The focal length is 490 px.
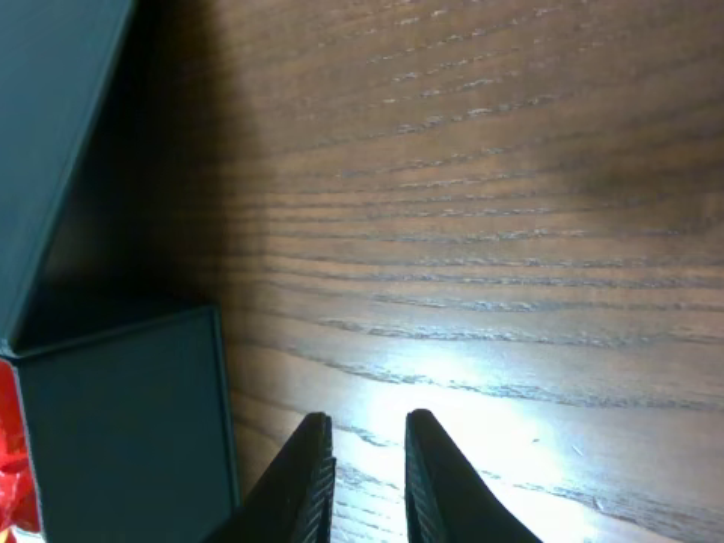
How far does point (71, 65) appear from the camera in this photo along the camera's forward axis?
0.175m

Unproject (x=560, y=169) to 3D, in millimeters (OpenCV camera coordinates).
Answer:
(54, -28, 133)

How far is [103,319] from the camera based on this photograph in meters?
0.185

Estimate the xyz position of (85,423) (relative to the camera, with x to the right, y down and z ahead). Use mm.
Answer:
(-92, 51, 162)

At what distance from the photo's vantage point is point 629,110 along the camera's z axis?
12.2cm

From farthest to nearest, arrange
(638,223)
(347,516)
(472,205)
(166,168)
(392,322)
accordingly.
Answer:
(166,168) → (347,516) → (392,322) → (472,205) → (638,223)

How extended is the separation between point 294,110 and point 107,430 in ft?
0.425

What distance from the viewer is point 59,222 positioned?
0.151m

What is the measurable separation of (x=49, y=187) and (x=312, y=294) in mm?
94

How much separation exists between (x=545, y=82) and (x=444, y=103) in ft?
0.095

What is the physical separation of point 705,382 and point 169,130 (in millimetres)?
209

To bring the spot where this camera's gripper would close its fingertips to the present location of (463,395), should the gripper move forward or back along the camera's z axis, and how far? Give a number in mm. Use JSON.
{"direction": "forward", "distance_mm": 63}

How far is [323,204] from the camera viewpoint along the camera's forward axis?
0.174 meters

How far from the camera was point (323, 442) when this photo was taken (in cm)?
8.5

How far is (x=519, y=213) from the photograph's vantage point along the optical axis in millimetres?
140

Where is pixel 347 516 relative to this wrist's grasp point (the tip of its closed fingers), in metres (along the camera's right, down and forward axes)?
(-0.005, 0.062, 0.097)

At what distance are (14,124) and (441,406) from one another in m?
0.189

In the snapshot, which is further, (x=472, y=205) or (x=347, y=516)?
(x=347, y=516)

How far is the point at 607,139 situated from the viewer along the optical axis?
0.126 m

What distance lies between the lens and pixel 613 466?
138 mm

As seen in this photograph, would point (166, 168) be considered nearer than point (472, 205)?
No

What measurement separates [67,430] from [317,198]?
0.370ft

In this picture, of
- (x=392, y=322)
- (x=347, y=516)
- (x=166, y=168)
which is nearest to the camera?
(x=392, y=322)

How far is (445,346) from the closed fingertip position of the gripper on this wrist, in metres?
0.070

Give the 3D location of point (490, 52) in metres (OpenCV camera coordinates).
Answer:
(0.036, -0.062, 0.137)

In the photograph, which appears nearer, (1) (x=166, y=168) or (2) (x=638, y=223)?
(2) (x=638, y=223)

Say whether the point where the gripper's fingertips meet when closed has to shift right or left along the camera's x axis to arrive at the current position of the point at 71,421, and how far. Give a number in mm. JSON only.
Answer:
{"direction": "left", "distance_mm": 95}
